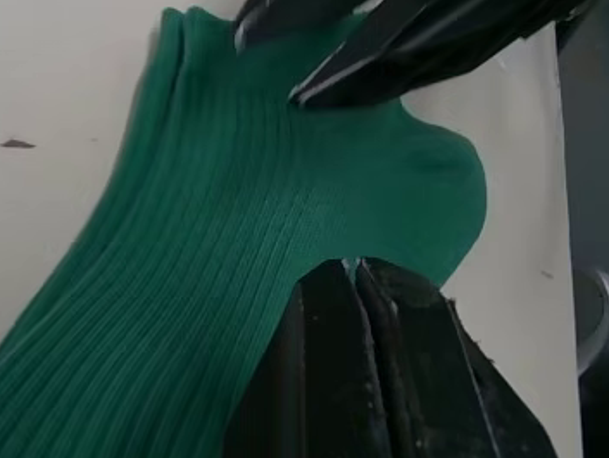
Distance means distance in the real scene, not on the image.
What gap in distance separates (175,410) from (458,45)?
0.094 m

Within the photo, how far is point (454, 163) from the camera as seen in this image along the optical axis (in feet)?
0.712

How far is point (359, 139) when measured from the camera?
20.3cm

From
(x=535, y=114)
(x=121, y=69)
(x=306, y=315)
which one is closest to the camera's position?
(x=306, y=315)

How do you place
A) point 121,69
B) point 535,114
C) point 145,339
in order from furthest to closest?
point 535,114 → point 121,69 → point 145,339

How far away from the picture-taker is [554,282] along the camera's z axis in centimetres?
21.4

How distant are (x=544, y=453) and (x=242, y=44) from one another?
0.124m

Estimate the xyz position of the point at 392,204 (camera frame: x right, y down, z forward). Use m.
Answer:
(0.025, -0.007, 0.196)

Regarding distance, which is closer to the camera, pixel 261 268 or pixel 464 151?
pixel 261 268

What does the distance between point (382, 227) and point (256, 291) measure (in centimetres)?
4.9

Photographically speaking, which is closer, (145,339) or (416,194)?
(145,339)

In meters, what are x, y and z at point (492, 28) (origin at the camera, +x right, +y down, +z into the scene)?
(0.041, -0.043, 0.147)

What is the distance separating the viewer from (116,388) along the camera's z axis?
125mm

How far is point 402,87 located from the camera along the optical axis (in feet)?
0.518

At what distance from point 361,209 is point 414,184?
0.026 metres

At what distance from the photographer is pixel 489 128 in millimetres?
242

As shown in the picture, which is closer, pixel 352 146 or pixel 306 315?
pixel 306 315

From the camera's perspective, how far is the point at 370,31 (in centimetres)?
14.6

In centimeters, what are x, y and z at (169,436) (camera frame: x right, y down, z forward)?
(-2.4, 3.7, 12.3)

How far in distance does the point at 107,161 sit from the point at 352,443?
0.404 feet

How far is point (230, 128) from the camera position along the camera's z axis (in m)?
0.183

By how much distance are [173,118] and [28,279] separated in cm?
5.9

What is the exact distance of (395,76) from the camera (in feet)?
0.492
